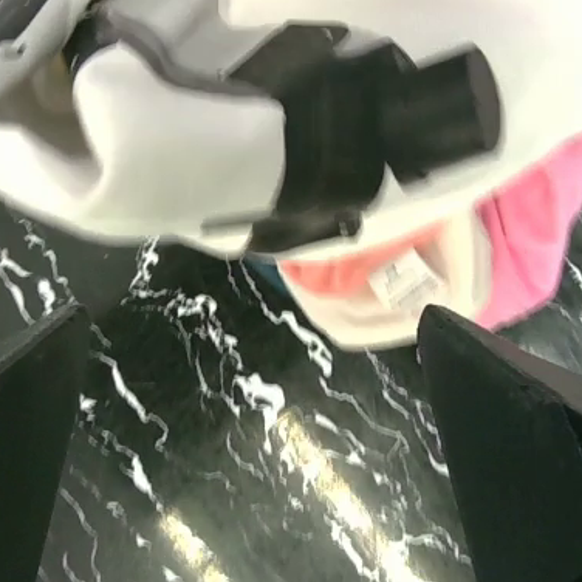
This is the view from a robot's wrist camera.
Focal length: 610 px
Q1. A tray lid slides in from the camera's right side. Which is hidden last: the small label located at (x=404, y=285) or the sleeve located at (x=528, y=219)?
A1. The small label

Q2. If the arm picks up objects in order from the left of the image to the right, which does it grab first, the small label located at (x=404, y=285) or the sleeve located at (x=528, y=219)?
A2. The small label

